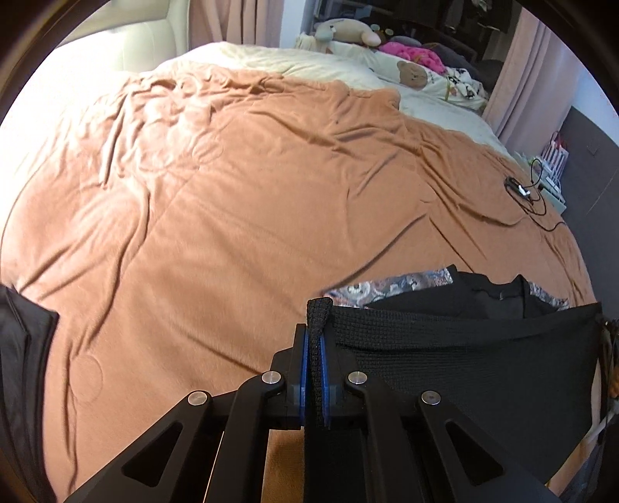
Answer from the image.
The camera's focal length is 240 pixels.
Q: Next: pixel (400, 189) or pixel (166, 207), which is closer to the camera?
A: pixel (166, 207)
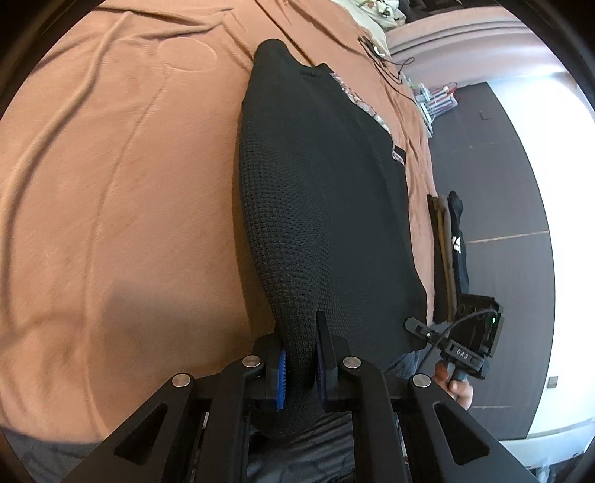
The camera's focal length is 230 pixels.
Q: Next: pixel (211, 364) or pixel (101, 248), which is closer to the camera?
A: pixel (101, 248)
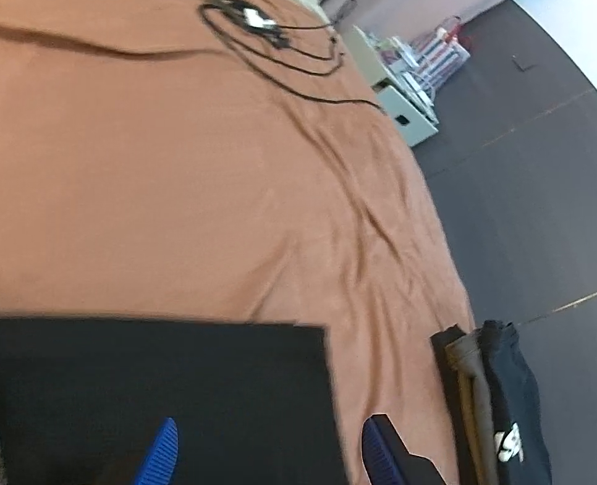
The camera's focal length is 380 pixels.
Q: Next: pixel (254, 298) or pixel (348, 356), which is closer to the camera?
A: pixel (254, 298)
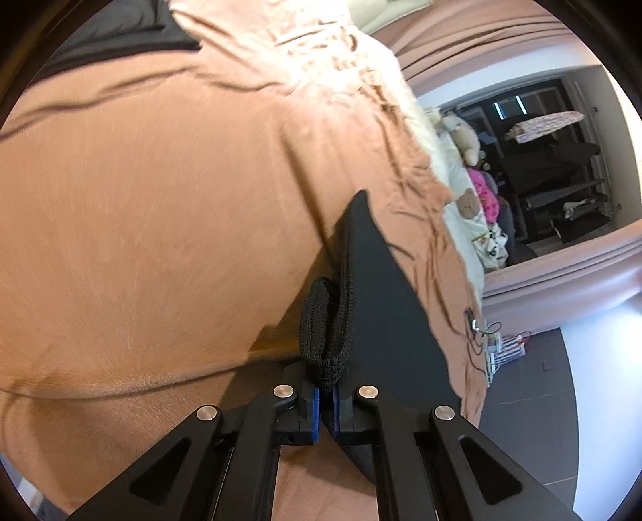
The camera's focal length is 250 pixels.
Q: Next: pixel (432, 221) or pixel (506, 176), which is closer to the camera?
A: pixel (432, 221)
